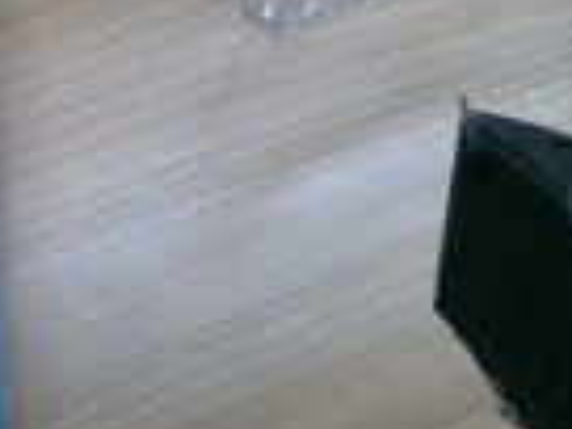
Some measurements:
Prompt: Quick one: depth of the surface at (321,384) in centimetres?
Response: about 19.2 cm

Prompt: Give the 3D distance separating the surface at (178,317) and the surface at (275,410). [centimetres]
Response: about 2.6 cm

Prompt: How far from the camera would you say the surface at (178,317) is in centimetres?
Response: about 19.2 cm

